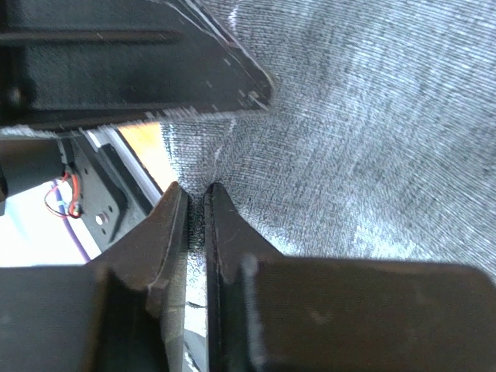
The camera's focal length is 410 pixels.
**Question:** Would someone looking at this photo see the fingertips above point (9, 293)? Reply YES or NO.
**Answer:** YES

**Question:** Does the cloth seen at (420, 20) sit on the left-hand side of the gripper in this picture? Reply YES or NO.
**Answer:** NO

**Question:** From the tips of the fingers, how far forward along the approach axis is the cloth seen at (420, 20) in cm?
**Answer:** ~1.9cm

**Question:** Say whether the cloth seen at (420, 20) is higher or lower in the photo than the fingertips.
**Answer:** higher

